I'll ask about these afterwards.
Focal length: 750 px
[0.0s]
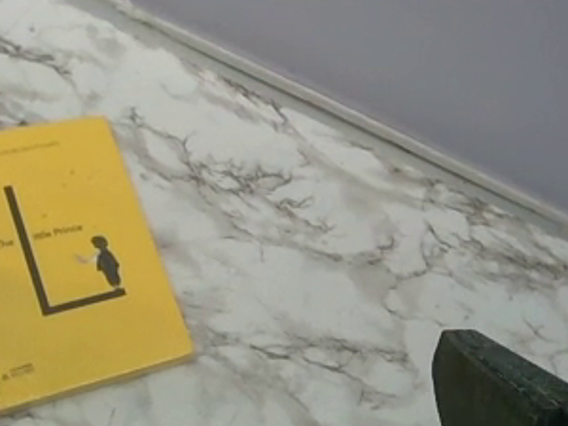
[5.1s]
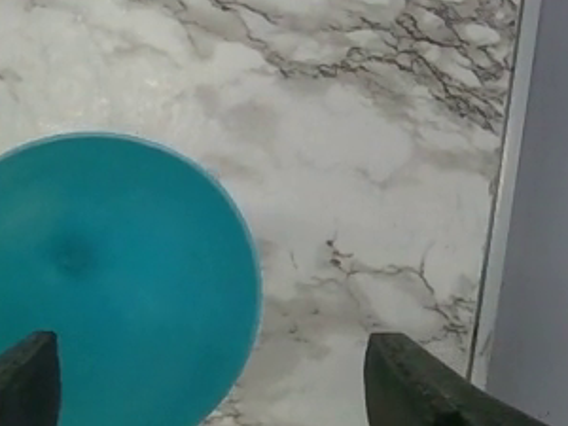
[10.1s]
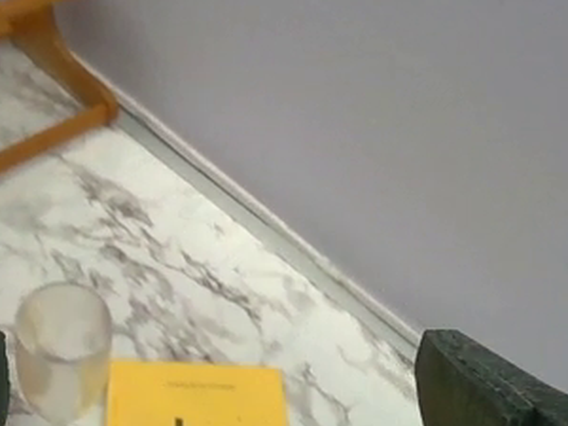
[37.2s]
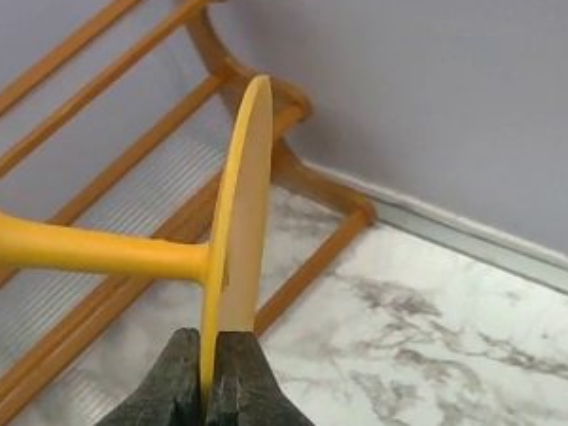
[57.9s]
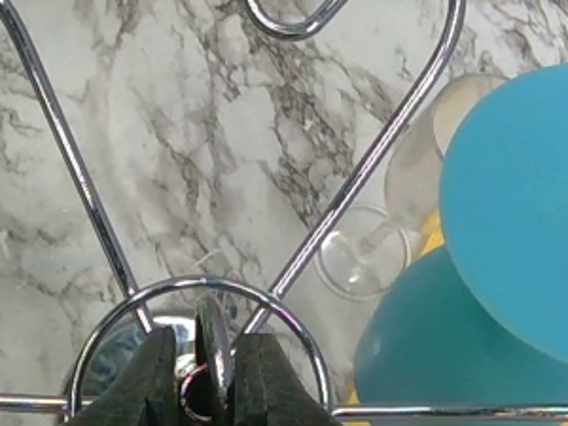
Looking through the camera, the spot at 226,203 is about 20 inches away.
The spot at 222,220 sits 20 inches from the camera.
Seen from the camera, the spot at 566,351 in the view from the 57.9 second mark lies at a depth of 6 inches.
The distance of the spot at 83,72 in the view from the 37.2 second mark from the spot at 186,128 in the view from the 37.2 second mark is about 6 inches.
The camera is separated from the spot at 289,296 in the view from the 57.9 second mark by 20 inches.
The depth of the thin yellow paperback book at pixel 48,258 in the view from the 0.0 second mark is 21 inches.
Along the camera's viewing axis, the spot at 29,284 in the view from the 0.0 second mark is 20 inches out.
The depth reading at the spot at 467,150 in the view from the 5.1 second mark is 16 inches.
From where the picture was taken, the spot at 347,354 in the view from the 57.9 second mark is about 19 inches away.
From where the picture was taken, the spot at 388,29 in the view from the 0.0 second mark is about 25 inches away.
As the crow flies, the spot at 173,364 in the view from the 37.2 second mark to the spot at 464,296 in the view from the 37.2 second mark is 25 inches.
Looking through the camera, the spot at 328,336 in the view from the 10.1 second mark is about 28 inches away.
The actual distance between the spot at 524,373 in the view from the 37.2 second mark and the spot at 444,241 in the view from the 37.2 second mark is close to 7 inches.
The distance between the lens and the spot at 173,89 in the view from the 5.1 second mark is 14 inches.
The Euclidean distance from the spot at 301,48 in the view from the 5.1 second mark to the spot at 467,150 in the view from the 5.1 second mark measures 4 inches.
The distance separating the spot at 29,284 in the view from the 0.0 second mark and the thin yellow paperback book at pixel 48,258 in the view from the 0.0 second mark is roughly 1 inch.
